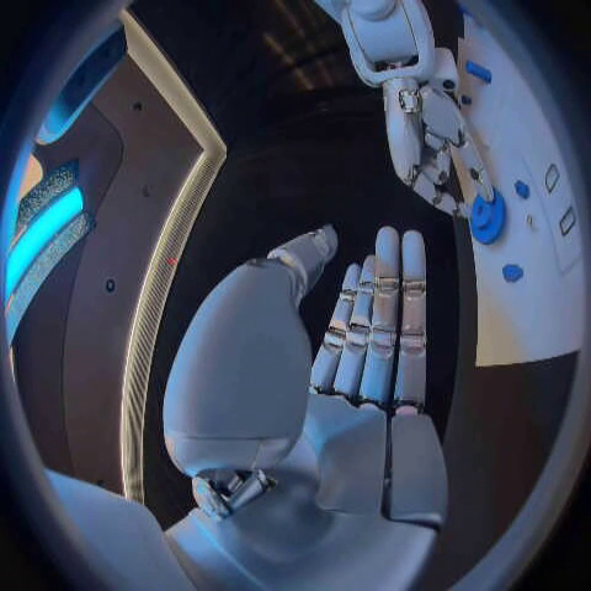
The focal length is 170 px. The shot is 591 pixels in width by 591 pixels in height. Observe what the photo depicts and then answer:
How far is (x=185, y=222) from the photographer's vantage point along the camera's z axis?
47.12 inches

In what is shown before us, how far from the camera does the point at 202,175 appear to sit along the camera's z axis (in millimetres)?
1277

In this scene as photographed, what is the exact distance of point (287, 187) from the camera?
2.914ft

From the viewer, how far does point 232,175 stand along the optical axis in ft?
3.897

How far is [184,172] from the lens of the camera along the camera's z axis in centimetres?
120.0

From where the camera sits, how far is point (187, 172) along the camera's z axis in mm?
1231

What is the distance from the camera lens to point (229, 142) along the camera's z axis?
1432 millimetres

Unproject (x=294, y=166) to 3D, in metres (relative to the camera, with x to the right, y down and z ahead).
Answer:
(-0.023, -0.631, 0.913)

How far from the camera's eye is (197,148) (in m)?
1.270

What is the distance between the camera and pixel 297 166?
2.966ft

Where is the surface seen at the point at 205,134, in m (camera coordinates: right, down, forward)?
(-0.974, -1.338, 1.269)
